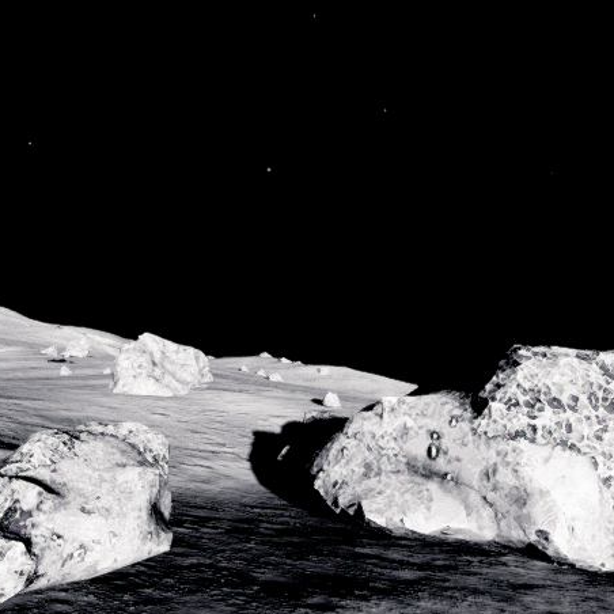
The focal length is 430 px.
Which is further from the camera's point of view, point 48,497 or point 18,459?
point 18,459

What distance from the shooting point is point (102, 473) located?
9.55m

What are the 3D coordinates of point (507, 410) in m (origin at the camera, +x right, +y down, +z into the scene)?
(6.80, 3.59, 14.20)

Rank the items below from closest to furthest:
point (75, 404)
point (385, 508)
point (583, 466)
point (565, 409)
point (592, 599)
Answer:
point (592, 599), point (583, 466), point (565, 409), point (385, 508), point (75, 404)

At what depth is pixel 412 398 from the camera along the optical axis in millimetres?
17375

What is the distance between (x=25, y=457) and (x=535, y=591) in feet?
42.5

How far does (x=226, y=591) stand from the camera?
8774mm

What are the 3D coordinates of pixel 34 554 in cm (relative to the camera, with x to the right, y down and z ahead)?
(-424, 393, 697)

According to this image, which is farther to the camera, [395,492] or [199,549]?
[395,492]

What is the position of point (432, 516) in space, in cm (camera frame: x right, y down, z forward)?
(420, 702, 1397)

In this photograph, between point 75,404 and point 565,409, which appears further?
point 75,404

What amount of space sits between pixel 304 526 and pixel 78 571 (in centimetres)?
999

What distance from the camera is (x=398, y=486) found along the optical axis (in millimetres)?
15360

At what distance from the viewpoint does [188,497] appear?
1966 centimetres

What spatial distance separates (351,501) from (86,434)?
9.33 metres

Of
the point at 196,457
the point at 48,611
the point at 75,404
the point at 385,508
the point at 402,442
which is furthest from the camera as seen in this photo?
the point at 75,404

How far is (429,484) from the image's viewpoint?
49.1 feet

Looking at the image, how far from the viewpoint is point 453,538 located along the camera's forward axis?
14232mm

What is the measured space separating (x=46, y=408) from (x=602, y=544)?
38.7 m

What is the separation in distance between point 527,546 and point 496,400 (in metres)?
4.51

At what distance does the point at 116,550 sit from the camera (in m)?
8.35

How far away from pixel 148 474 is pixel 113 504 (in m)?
1.27

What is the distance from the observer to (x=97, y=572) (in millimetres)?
8276
